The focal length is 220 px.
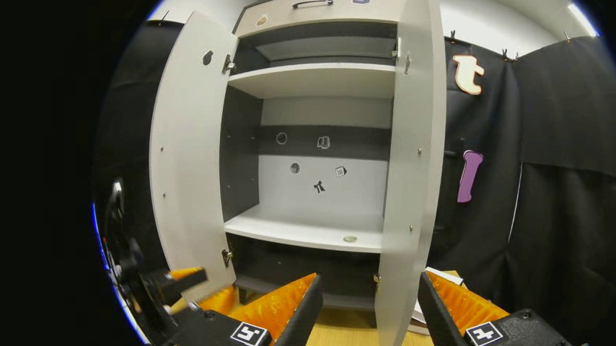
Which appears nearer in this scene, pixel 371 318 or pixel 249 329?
pixel 249 329

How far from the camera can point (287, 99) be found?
792 millimetres

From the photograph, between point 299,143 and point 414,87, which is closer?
point 414,87

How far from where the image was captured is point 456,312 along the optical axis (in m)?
0.067

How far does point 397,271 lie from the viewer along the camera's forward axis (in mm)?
278

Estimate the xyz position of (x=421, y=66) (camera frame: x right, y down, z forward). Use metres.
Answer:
(0.133, -0.169, 0.225)

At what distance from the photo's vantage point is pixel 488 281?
78.6cm

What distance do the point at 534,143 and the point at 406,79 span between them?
0.999m

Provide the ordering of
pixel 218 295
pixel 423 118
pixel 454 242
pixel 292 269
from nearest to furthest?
pixel 423 118 → pixel 218 295 → pixel 292 269 → pixel 454 242

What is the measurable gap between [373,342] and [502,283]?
3.236 feet

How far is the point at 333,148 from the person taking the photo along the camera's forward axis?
0.769 m

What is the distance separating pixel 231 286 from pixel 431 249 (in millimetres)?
955

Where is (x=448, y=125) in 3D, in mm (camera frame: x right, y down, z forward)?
(634, -282, 853)

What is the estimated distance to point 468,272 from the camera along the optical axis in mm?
848

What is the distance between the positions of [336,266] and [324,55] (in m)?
0.871

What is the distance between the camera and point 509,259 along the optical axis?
2.305 ft

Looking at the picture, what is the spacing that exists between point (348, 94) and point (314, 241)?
51.4cm

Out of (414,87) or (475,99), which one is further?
(475,99)

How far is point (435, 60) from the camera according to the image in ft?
0.583

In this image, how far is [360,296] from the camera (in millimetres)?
509

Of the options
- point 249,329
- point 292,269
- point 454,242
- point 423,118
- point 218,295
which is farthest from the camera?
point 454,242

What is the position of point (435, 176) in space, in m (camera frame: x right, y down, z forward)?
(0.125, 0.001, 0.191)

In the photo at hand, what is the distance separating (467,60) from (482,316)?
1.319 meters
